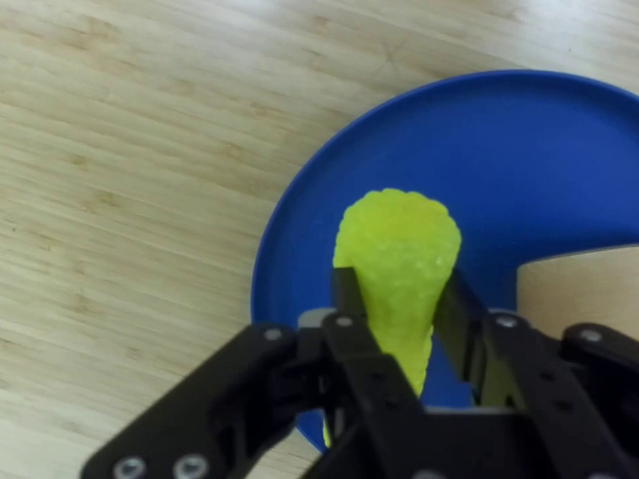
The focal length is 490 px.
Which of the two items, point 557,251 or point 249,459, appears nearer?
point 249,459

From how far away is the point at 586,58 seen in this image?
8.89 inches

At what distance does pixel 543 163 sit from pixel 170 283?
21.3 cm

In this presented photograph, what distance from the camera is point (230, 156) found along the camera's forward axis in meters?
0.259

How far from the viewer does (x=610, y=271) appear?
0.222 m

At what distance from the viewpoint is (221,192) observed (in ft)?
0.873

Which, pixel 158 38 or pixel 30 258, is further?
pixel 30 258

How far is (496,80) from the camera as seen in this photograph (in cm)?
22.2

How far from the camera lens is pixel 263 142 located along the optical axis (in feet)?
0.834

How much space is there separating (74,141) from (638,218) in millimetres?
294

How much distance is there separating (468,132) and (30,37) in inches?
8.92

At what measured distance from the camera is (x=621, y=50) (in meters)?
0.223

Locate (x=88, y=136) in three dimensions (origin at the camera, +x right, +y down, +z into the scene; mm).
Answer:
(-125, -56, 264)

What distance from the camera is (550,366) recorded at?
102mm

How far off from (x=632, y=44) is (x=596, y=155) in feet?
0.164

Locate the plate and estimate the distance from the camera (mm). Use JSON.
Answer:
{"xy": [518, 146], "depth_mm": 239}

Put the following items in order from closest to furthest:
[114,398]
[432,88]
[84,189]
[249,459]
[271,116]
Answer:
1. [249,459]
2. [432,88]
3. [271,116]
4. [84,189]
5. [114,398]

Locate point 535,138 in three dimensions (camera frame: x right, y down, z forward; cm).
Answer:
(10.4, -4.8, 23.6)
